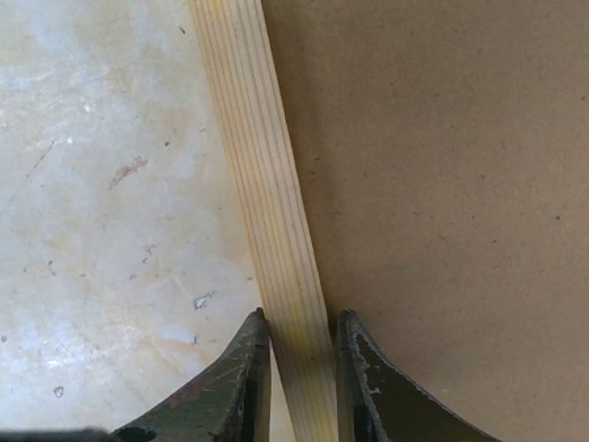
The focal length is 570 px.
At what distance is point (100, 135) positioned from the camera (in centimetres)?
14.2

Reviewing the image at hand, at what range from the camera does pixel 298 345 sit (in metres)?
0.14

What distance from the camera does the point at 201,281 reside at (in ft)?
0.50

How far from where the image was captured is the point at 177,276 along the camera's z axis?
15.1 centimetres

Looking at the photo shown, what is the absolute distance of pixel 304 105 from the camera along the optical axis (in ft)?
0.45

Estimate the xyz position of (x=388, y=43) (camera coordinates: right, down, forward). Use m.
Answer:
(0.023, -0.042, 0.135)

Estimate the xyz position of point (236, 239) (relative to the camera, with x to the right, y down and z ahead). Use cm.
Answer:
(-1.5, 0.5, 15.1)

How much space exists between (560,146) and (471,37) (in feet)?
0.12

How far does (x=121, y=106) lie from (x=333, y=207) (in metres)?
0.06

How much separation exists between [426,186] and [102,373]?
10.0 cm

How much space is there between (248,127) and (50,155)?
0.167 feet

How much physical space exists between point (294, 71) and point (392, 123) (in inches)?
1.06

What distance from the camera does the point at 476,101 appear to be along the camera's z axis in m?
0.14

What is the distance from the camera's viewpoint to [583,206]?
149 mm

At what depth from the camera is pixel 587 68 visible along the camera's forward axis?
141mm

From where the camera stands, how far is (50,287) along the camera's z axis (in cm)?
14.8

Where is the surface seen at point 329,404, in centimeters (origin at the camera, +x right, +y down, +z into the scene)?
(1.0, 4.9, 14.9)

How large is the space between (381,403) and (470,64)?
0.295 feet
